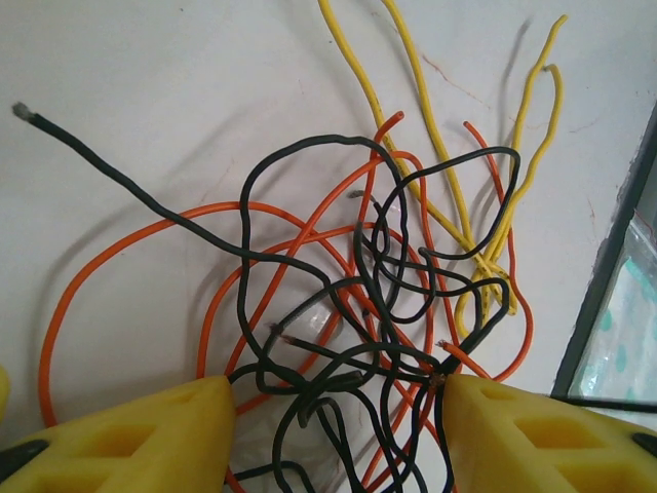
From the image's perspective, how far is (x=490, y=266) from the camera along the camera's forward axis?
0.450ft

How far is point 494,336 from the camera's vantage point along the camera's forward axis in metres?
0.146

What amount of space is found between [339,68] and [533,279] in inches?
4.34

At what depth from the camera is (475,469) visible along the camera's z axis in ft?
0.241

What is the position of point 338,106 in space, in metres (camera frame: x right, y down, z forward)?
(0.003, -0.043, 0.125)

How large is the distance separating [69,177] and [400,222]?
0.292ft

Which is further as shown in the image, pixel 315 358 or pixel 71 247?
pixel 315 358

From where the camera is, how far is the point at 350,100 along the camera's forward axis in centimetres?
12.7

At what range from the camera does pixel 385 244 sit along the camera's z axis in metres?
0.122

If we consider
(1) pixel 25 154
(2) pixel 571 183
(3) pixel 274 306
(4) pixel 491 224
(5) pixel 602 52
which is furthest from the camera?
(5) pixel 602 52

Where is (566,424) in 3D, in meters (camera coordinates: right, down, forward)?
(0.041, 0.031, 0.069)

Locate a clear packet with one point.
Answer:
(621, 344)

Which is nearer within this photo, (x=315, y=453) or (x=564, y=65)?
(x=315, y=453)

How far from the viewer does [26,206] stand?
3.30 inches

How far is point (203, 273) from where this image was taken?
0.327ft

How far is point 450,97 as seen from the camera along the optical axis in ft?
0.490

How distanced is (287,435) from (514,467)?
6.3cm

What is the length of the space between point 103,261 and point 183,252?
0.017m
